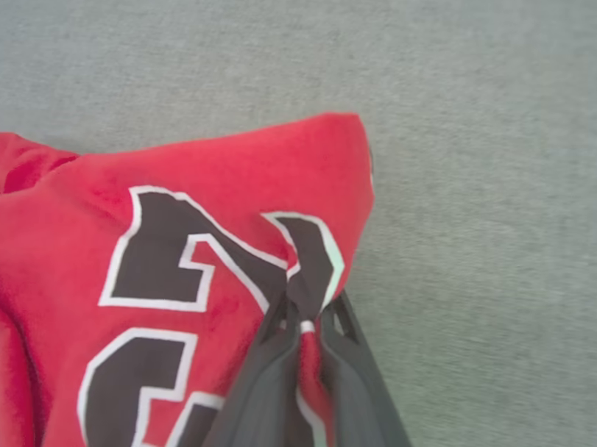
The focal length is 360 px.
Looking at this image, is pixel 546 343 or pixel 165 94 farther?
pixel 165 94

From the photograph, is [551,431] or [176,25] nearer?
[551,431]

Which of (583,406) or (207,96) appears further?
(207,96)

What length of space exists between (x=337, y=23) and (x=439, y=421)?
0.689 ft

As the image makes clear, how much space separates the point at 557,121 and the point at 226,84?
0.556ft

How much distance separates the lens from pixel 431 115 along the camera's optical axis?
18.4cm

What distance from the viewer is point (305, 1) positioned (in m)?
0.225

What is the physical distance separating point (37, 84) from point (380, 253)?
22.6 cm

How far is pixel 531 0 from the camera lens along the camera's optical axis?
209 mm

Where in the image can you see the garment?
(166, 276)

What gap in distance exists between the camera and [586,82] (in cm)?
18.3

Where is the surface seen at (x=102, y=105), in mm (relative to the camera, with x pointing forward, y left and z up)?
(213, 111, 66)

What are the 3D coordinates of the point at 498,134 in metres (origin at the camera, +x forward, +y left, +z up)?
(0.176, -0.096, 0.043)

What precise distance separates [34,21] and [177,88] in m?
0.130

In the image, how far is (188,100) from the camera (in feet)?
0.674

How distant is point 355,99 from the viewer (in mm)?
192

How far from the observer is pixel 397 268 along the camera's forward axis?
0.160 m

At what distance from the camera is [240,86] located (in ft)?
0.671
